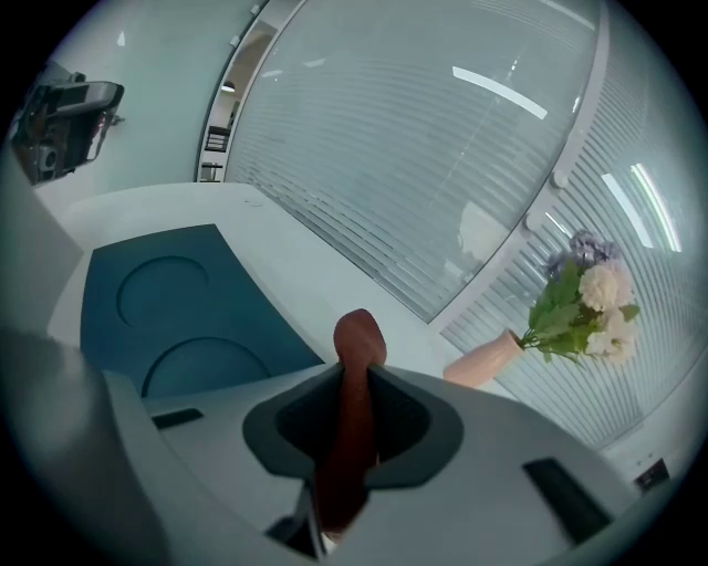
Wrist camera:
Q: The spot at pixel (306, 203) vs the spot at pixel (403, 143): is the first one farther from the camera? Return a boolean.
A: True
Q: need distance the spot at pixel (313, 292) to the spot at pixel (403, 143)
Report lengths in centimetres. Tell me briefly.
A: Estimated: 34.8 cm.
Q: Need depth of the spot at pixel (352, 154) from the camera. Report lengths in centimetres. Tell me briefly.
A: That's 33.9 cm.
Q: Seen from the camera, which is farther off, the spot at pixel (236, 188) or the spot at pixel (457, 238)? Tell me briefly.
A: The spot at pixel (236, 188) lies farther out.
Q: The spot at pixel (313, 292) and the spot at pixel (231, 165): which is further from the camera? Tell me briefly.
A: That would be the spot at pixel (231, 165).
